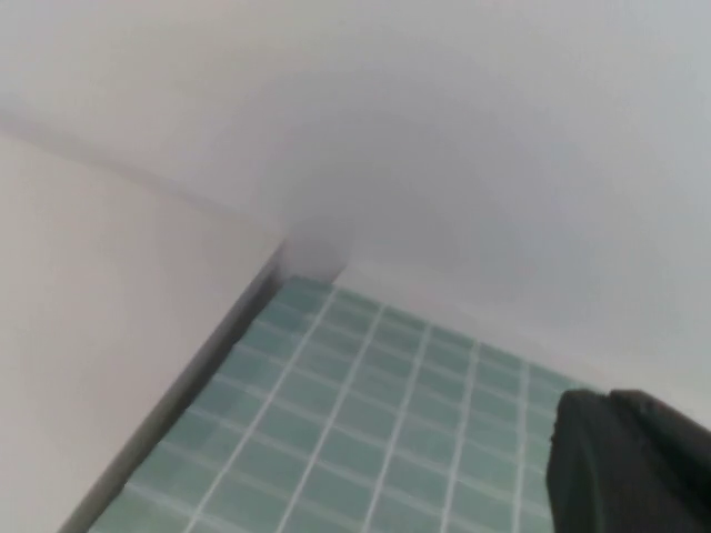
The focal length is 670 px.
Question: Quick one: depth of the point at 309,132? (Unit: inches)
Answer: 26.7 inches

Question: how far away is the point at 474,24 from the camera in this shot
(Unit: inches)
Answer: 22.8 inches

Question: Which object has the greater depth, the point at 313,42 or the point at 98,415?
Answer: the point at 313,42

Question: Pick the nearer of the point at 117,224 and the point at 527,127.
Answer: the point at 527,127

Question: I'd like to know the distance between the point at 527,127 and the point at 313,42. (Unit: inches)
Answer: 8.3 inches

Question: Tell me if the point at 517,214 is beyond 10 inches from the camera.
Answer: yes

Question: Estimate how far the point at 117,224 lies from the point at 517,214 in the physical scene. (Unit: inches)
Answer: 16.7 inches

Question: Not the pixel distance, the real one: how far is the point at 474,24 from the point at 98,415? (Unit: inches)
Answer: 17.2 inches

